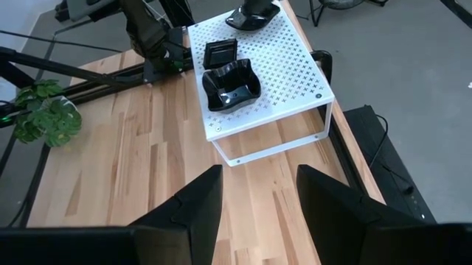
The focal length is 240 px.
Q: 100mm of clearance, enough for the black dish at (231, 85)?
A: yes
